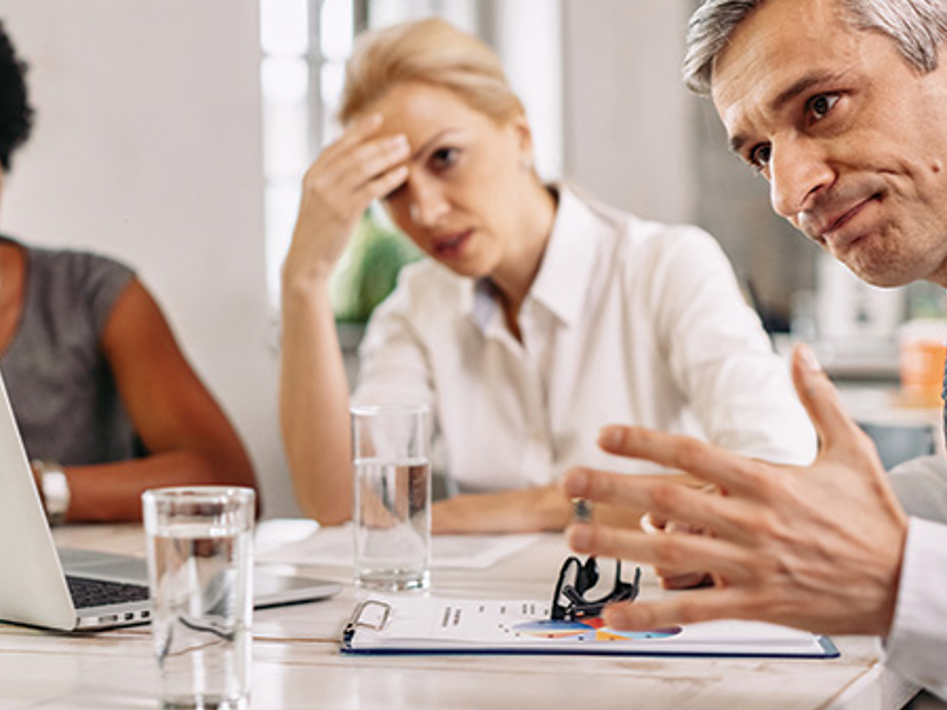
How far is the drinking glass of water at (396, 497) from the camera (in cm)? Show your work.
Edge pixels: (391, 402), (391, 591)
Actual span ≈ 16.6 cm
Span in pixels = 591 - 402 = 189 px
Focal length ≈ 1750 px
Distance from the camera = focal length · actual span / span in pixels = 1750 · 16.6 / 189 = 153.7 cm
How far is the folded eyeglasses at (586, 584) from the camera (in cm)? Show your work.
Edge pixels: (554, 588), (639, 588)
Actual span ≈ 6.8 cm
Span in pixels = 639 - 554 = 85 px
Distance from the camera = focal length · actual span / span in pixels = 1750 · 6.8 / 85 = 140.0 cm
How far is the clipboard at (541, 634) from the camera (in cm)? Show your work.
Edge pixels: (343, 634), (823, 637)
Actual span ≈ 34.5 cm
Span in pixels = √((823 - 343)² + (637 - 634)²) = 480 px
Distance from the camera = focal length · actual span / span in pixels = 1750 · 34.5 / 480 = 125.8 cm
